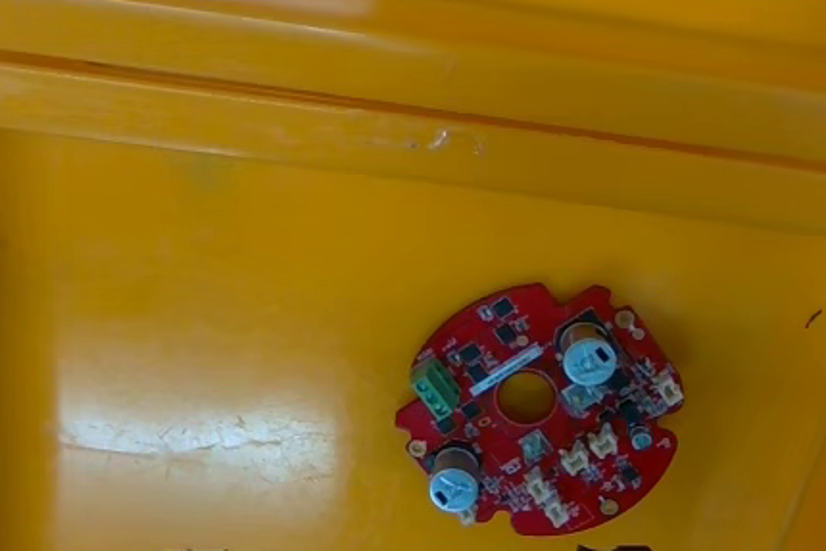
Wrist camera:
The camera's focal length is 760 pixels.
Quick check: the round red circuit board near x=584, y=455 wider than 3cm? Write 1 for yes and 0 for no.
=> 1
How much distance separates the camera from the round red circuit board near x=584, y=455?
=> 25.3cm
